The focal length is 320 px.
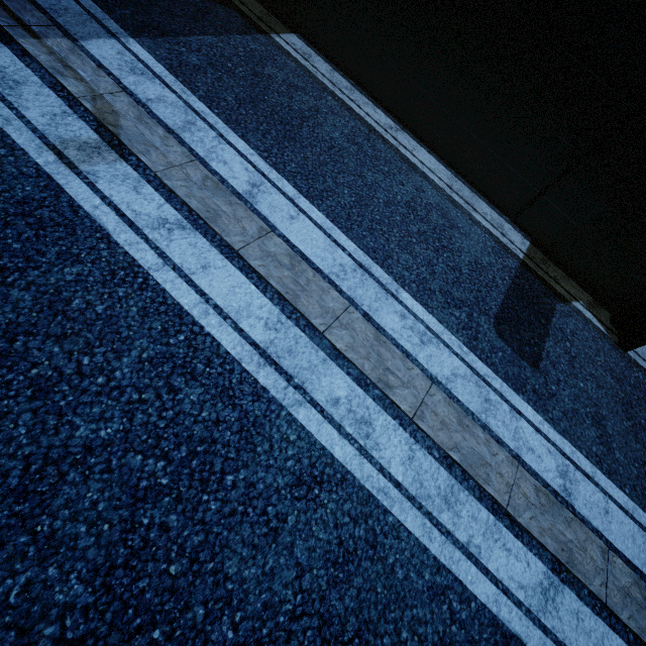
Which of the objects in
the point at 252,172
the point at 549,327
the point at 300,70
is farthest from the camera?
the point at 300,70

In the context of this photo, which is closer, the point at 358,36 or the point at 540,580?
the point at 540,580

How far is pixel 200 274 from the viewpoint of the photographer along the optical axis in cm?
313

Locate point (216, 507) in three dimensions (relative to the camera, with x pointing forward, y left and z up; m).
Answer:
(2.29, 0.75, -1.31)

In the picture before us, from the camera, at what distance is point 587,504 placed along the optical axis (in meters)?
3.64

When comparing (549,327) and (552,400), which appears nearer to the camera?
(552,400)

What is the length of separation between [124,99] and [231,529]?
15.4 ft

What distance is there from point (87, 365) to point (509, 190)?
22.8 ft

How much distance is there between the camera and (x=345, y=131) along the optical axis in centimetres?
550

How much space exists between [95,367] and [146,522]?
3.78 ft

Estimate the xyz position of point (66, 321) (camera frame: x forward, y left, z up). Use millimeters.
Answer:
(2484, 1976, 12)

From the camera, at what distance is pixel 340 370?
3.25m

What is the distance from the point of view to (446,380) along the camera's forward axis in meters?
3.73

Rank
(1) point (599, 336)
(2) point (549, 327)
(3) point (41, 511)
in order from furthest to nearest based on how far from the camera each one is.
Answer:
1. (1) point (599, 336)
2. (2) point (549, 327)
3. (3) point (41, 511)

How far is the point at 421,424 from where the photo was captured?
3252 millimetres

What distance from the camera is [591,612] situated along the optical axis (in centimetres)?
305

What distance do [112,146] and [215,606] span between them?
14.0 ft

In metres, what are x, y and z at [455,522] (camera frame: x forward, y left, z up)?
(2.92, -1.20, -1.80)

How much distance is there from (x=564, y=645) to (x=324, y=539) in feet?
7.77

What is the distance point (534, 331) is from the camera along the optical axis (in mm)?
4828

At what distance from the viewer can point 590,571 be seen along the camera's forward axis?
3.19 meters

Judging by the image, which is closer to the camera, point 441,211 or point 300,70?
point 441,211

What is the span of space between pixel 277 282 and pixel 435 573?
2954mm
